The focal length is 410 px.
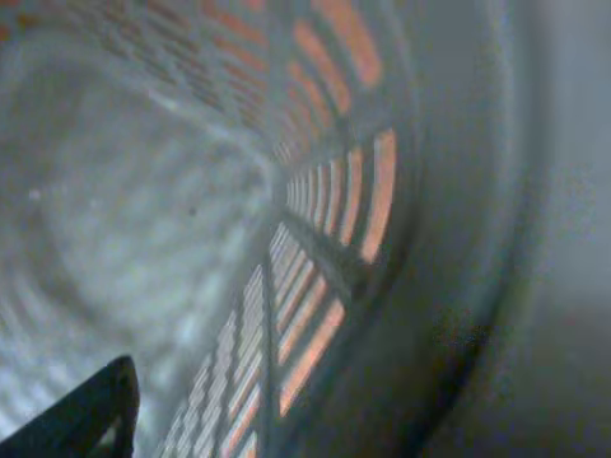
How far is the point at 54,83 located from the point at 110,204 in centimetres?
9.6

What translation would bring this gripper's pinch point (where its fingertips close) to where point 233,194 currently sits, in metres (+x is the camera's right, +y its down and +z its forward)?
(-0.044, -0.059, 0.204)

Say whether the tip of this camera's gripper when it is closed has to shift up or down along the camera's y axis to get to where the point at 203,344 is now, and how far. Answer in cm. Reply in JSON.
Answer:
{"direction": "down", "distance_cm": 5.2}

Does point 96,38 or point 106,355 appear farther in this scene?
point 106,355

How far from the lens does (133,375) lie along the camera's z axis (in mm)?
90

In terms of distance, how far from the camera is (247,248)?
0.986ft

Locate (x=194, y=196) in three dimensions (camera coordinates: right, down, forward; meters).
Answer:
(-0.082, -0.024, 0.296)

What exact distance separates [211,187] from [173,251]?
0.055m

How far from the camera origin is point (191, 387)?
30.3 cm

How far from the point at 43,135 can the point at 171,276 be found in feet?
0.456

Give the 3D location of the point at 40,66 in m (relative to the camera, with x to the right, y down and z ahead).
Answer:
(-0.192, -0.117, 0.281)

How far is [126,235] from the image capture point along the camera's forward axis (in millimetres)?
294

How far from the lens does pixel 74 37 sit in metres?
0.276

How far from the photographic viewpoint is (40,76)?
0.282 m

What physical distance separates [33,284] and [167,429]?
0.491 feet

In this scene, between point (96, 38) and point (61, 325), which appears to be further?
point (61, 325)

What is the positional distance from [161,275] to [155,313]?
0.095 feet

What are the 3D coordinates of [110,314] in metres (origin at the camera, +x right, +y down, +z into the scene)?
(-0.146, 0.064, 0.297)

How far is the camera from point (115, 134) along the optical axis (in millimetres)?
288

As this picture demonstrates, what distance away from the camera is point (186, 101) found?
0.285 metres

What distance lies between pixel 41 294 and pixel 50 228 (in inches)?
2.02

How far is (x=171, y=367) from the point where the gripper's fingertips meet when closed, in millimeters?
237

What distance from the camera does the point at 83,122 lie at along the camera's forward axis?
28.6cm
